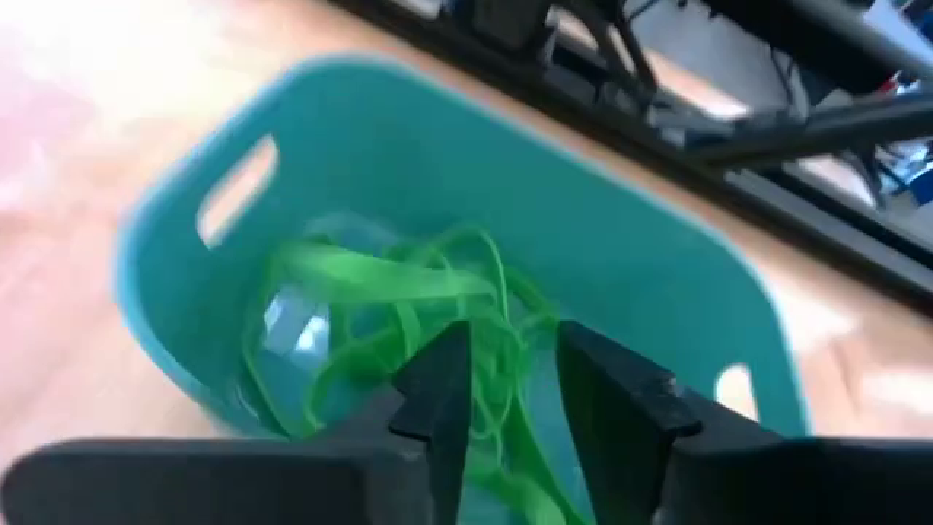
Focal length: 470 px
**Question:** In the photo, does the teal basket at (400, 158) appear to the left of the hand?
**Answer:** Yep.

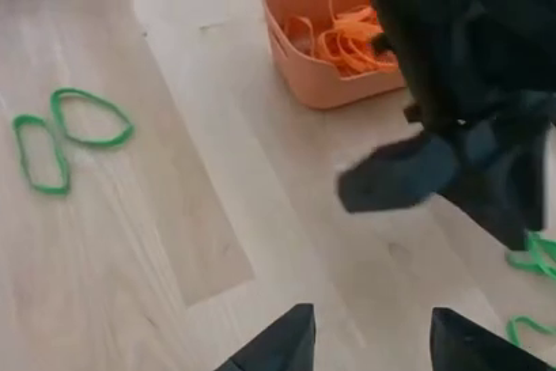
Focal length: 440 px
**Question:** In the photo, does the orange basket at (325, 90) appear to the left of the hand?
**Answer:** Yep.

